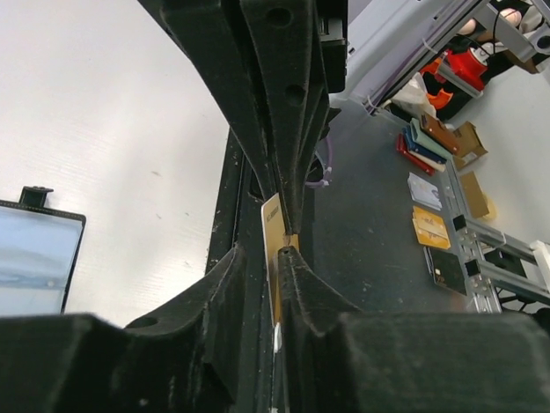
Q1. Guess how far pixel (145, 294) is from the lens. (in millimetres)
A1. Around 366 mm

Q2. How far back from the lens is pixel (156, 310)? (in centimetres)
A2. Around 7.9 cm

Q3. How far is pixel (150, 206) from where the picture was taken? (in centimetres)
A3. Around 41.9 cm

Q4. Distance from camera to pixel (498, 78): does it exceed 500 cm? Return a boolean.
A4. False

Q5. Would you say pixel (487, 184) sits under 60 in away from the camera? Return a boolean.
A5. False

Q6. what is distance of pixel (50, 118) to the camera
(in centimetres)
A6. Around 40.9 cm

